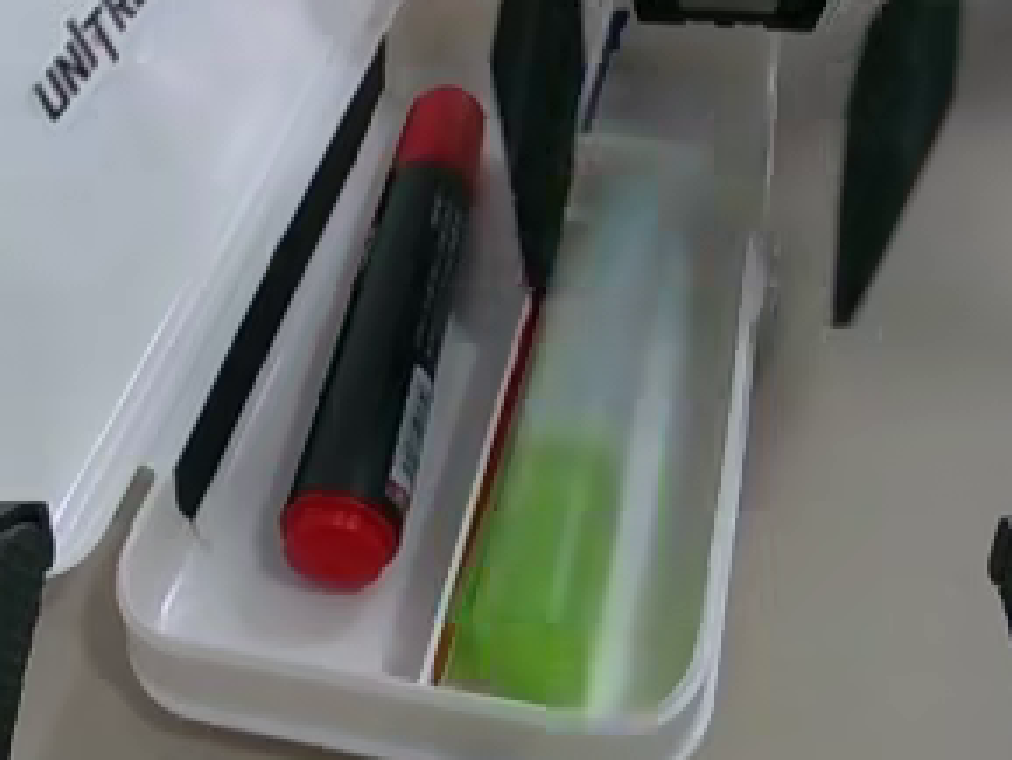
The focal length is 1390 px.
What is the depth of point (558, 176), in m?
0.256
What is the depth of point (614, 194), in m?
0.280
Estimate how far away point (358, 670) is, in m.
0.209
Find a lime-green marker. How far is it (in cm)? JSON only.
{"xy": [586, 488], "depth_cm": 22.7}
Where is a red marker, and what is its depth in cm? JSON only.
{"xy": [386, 334], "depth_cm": 24.4}
